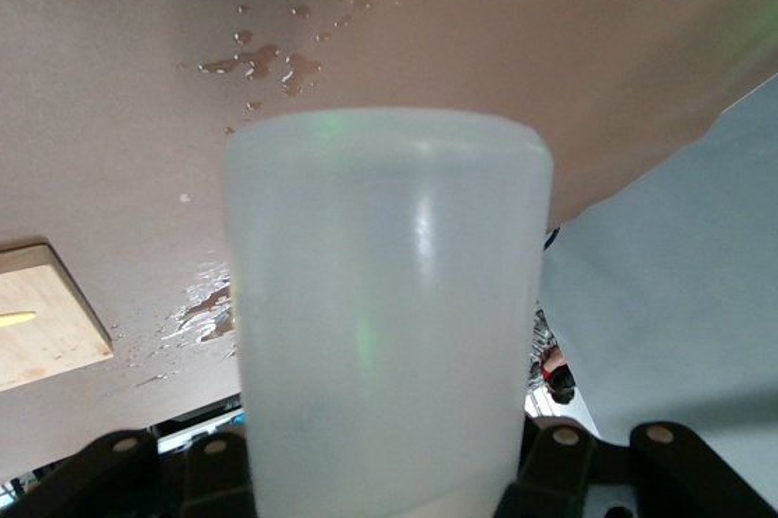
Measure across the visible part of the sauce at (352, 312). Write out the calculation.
True size ≈ 6.6 cm
Edges: (233, 312), (532, 312)
Size in pixels = 532 − 233 = 299 px
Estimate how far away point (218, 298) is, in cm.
64.8
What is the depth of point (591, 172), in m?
0.81
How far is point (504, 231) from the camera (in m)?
0.12
